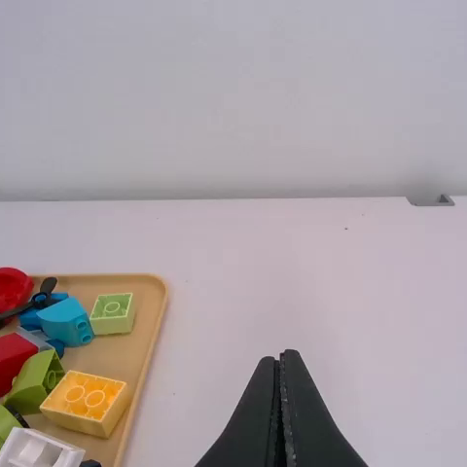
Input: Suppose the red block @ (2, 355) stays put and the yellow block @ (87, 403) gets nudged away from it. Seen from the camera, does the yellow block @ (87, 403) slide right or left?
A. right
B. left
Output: A
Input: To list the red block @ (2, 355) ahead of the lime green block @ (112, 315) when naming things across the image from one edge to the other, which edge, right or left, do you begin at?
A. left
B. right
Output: A
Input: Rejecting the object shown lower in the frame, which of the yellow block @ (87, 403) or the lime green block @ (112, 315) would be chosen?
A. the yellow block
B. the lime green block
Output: B
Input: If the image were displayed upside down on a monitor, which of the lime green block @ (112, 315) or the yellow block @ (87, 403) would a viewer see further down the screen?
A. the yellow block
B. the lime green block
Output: B
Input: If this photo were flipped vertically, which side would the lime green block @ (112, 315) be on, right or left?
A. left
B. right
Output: A
